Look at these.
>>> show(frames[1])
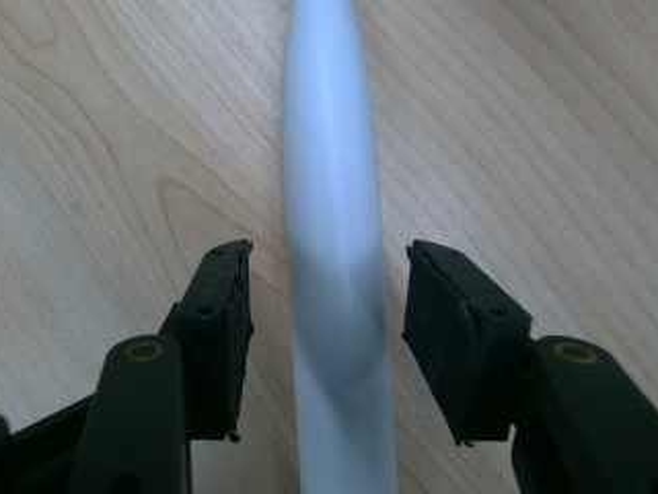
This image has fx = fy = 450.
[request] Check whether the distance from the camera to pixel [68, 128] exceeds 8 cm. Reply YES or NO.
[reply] YES
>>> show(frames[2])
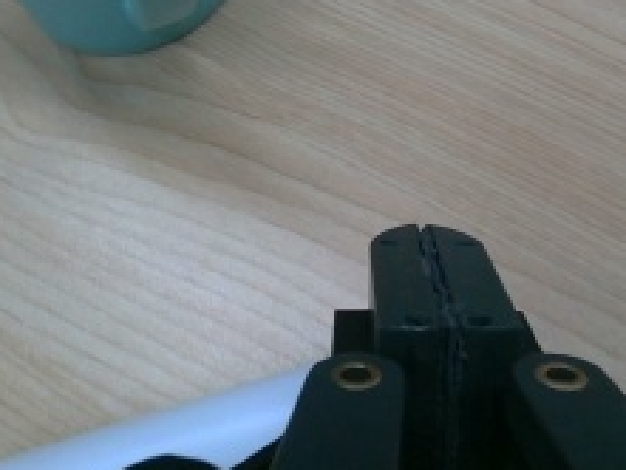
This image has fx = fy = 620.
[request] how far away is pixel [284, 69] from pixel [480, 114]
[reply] 6.2 cm
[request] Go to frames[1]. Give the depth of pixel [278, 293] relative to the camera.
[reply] 12.9 cm
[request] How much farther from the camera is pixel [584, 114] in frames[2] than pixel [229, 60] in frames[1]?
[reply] 4.3 cm
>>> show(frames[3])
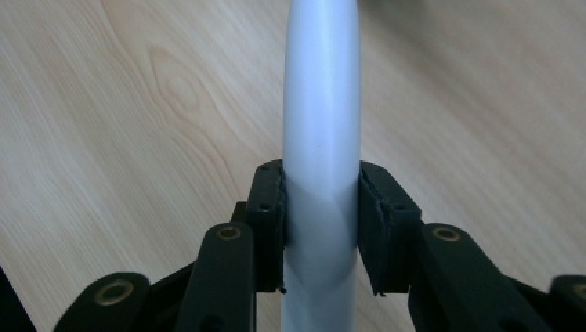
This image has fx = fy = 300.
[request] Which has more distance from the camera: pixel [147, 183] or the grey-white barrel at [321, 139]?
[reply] pixel [147, 183]
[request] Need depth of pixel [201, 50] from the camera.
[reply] 17.2 cm
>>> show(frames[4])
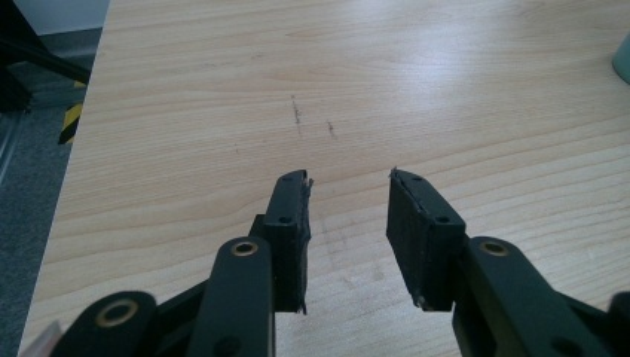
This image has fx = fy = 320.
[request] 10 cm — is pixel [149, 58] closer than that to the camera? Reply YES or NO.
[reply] NO
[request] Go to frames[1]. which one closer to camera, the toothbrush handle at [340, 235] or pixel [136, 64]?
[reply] the toothbrush handle at [340, 235]
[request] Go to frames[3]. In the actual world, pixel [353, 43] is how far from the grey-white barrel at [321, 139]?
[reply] 3.1 cm
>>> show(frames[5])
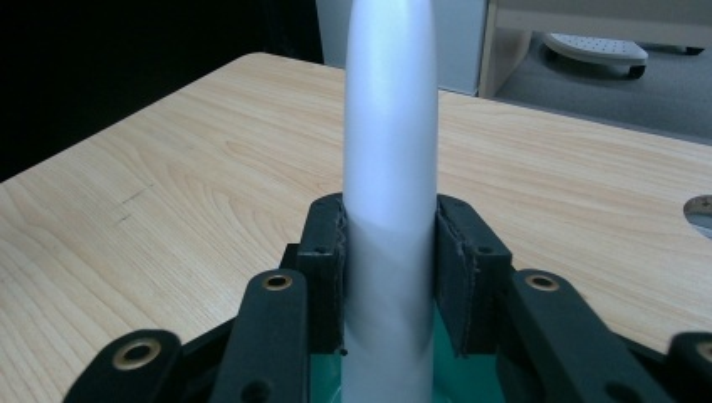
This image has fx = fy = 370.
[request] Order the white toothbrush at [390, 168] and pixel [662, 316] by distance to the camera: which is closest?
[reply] the white toothbrush at [390, 168]
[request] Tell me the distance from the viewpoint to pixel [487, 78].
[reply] 134.5 cm
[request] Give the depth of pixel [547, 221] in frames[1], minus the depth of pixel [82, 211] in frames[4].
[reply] -5.0 cm
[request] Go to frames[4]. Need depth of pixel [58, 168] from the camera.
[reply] 94.5 cm
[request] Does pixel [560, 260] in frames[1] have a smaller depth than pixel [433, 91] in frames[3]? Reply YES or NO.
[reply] YES
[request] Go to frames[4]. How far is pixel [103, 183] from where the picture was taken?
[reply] 19.5 cm
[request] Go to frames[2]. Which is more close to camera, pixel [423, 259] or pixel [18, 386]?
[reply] pixel [423, 259]
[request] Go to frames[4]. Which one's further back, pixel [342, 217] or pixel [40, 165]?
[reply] pixel [40, 165]
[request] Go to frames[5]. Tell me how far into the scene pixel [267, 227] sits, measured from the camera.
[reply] 27.4 cm
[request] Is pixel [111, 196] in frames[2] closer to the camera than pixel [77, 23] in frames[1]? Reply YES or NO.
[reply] NO
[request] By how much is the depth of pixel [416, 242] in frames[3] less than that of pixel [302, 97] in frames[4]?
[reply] 16.4 cm
